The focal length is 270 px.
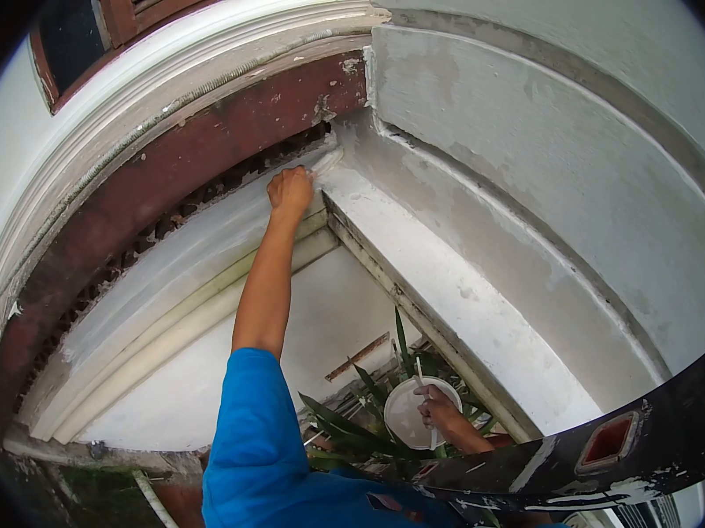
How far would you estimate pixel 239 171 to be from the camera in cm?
51.2

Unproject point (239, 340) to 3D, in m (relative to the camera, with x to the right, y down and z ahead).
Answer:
(-0.154, 0.102, 0.334)

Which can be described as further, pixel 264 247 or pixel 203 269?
pixel 203 269

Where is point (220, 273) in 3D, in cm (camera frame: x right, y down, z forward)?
(-31.4, 2.1, 59.1)

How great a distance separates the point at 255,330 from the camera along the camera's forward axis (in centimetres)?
33.4

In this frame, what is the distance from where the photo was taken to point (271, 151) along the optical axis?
0.527m

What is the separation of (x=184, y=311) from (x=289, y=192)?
1.478ft

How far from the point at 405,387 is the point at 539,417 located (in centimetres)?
35.3

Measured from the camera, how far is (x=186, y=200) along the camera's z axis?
47.8 cm

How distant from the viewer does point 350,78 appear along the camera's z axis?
325 mm

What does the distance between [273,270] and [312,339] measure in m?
1.085

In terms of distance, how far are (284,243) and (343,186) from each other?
23.6cm

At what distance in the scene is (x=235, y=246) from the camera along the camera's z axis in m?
0.568

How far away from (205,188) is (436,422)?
0.626 metres

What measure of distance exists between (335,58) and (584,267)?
1.394 ft

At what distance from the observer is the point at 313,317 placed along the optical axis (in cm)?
124.9

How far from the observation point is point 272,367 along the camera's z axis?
30.8cm

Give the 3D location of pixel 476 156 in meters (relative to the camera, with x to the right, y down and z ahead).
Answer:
(0.153, -0.136, 0.294)

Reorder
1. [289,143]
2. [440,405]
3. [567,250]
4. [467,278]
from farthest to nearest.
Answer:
[289,143], [467,278], [440,405], [567,250]

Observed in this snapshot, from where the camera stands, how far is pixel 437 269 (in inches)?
17.69

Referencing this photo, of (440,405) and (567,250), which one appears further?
(440,405)

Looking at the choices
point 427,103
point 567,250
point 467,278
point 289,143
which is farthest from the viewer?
point 289,143
